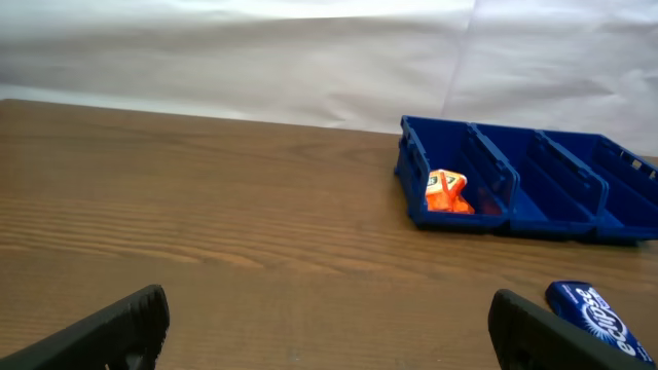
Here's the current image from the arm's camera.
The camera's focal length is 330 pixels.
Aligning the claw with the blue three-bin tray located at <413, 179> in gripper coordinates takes 9.0 cm to the right and 9.6 cm down.
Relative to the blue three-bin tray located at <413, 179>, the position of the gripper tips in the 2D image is lower.
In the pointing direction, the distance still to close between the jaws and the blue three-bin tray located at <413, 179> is 29.4 cm.
